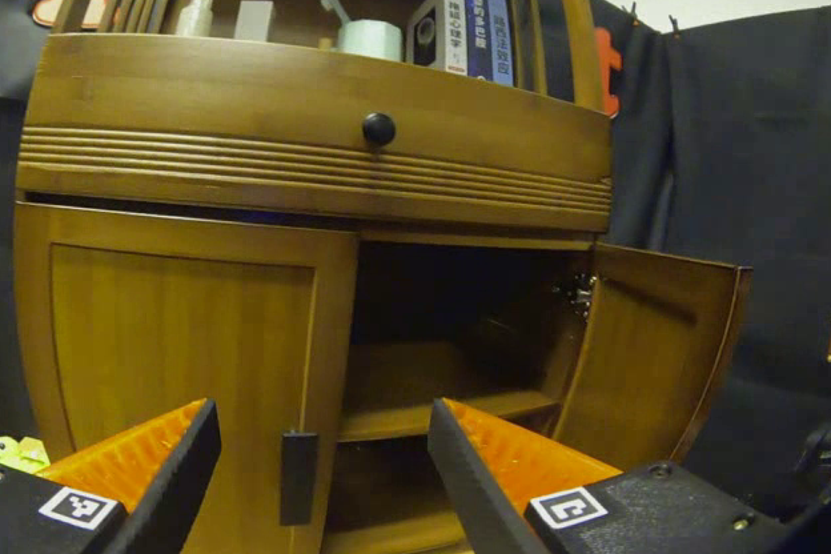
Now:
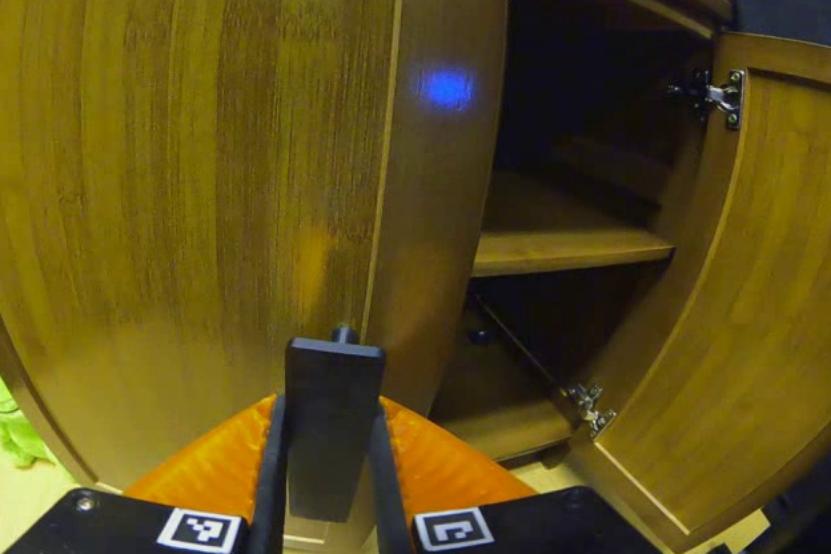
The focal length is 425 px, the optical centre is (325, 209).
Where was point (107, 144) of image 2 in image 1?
[205, 356]
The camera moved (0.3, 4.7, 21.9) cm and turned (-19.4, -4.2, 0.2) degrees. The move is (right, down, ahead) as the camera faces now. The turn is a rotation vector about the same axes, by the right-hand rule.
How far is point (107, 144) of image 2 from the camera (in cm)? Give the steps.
In image 1: (205, 356)
Lens distortion: too large to triangulate
Estimated depth ≈ 13.3 cm
